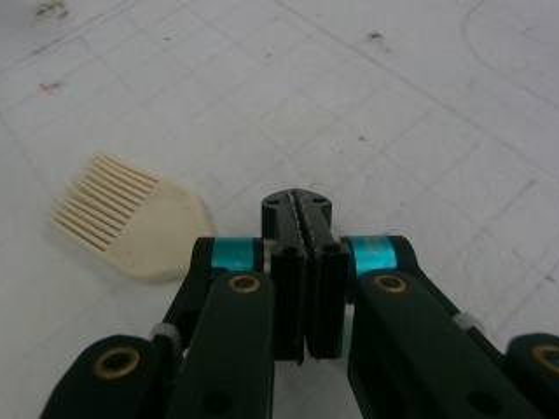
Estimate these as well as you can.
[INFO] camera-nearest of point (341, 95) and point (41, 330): point (41, 330)
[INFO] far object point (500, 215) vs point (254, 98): point (254, 98)
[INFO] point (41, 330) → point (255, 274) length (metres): 0.078
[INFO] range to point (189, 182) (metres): 0.128
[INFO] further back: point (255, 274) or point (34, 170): point (34, 170)
